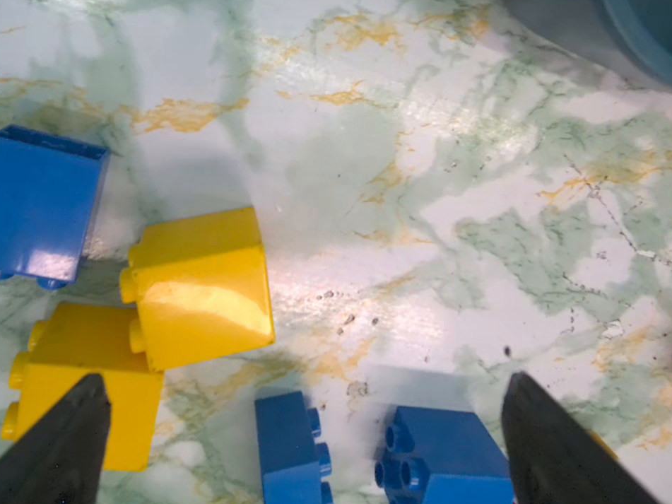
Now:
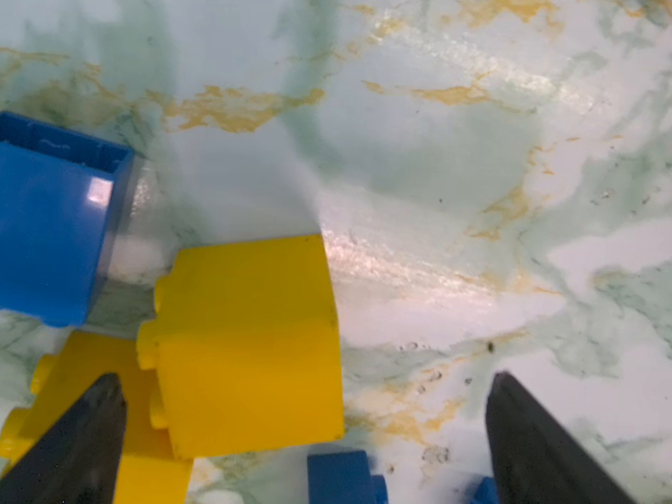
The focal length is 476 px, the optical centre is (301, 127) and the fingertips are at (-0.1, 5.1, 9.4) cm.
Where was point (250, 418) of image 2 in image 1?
[205, 334]
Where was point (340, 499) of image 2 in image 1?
[283, 430]
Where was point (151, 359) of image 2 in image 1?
[131, 292]
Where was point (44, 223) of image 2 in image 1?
[46, 202]
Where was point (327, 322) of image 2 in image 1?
[261, 270]
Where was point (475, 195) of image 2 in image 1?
[362, 170]
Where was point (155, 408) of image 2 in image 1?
[134, 335]
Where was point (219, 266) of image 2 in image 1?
[177, 231]
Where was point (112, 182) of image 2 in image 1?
[98, 170]
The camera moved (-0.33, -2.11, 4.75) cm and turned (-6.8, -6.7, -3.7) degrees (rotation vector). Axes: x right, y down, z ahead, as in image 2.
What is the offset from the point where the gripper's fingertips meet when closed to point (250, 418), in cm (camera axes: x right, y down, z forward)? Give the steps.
In image 1: (205, 334)
Lens distortion: small
Corrected for the turn = (205, 334) rotated by (6.8, 6.7, 3.7) degrees = (254, 263)
Shift in y = 263 - 418 = -155 px
Pixels from centre = 263 - 127 = 136 px
Depth = (focal length · move down - pixels from centre · move ahead) / shift = (476 · (-2.11) - 136 · 4.75) / (-155) = (-1004.36 - 646) / (-155) = -1650.36 / (-155) = 10.6 cm
Right of the camera ≈ -1.1 cm
Down from the camera ≈ 6.1 cm
From the fingertips = (right, down, depth) - fingertips = (-1.1, 6.1, 10.6) - (-0.1, 5.1, 9.4) = (-1.0, 1.0, 1.2) cm
Is that point where the fingertips would close? maybe
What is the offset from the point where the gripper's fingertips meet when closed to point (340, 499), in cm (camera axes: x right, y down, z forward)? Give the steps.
In image 1: (283, 430)
Lens distortion: small
Corrected for the turn = (283, 430) rotated by (6.8, 6.7, 3.7) degrees = (322, 356)
Shift in y = 356 - 499 = -143 px
Pixels from centre = 356 - 127 = 229 px
Depth = (focal length · move down - pixels from centre · move ahead) / shift = (476 · (-2.11) - 229 · 4.75) / (-143) = (-1004.36 - 1087.75) / (-143) = -2092.11 / (-143) = 14.6 cm
Right of the camera ≈ 1.2 cm
Down from the camera ≈ 10.7 cm
From the fingertips = (right, down, depth) - fingertips = (1.2, 10.7, 14.6) - (-0.1, 5.1, 9.4) = (1.3, 5.6, 5.2) cm
Is that point where the fingertips would close? no
